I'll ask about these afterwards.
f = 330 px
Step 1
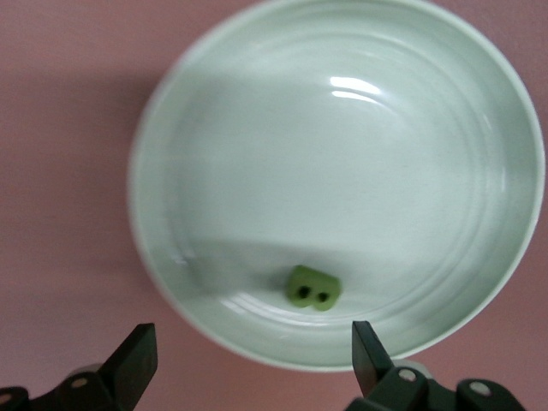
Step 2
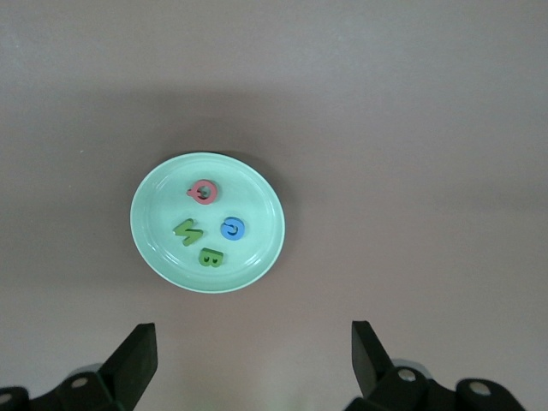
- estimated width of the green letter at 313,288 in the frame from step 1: 32 mm.
